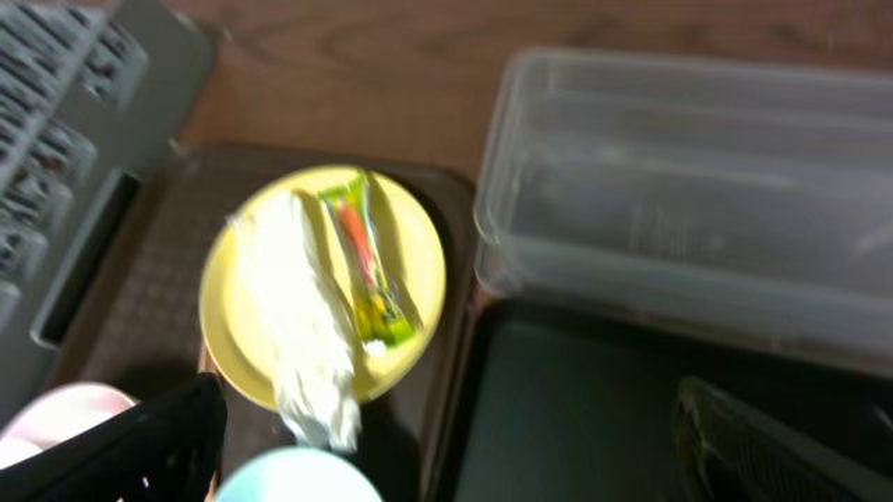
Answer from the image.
How far away from the fingertips is the light-blue bowl seen at <296, 473> (mm)? Answer: Around 242 mm.
How far away from the fingertips is the plate seen at <410, 248> (mm)? Answer: Around 254 mm.
